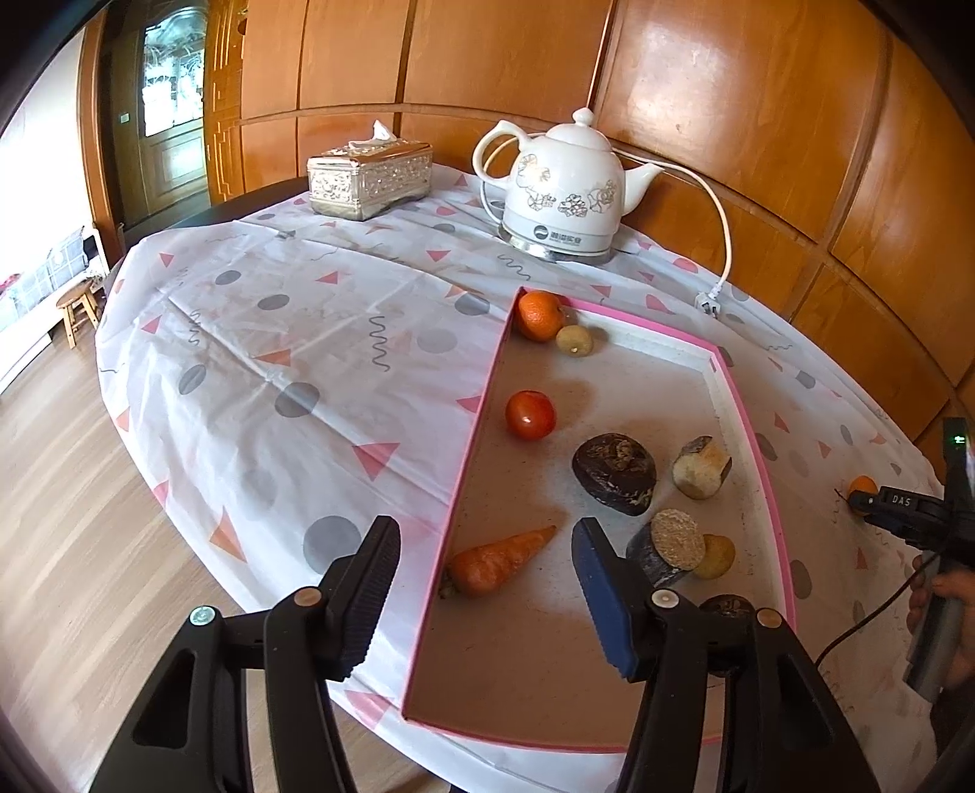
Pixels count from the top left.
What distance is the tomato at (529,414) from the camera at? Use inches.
7.9 inches
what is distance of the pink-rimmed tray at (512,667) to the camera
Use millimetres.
133 millimetres
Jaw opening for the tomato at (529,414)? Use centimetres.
2.8 centimetres
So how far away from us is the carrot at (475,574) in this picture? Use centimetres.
14.0 centimetres
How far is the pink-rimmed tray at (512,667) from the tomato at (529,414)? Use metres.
0.128 metres
